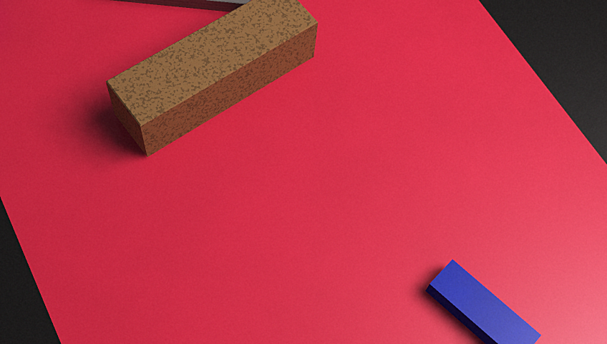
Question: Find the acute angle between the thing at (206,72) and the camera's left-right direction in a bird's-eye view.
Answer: 38°

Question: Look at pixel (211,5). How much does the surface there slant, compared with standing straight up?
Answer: 0°

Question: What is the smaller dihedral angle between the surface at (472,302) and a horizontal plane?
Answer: 0°

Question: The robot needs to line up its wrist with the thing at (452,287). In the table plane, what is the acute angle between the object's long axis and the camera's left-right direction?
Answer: 43°

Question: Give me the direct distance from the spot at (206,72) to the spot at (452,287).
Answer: 8.3 inches

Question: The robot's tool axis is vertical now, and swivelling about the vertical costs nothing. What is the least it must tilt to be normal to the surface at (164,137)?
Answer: 90°

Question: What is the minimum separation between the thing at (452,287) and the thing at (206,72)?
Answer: 7.1 inches

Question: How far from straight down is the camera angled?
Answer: 27°

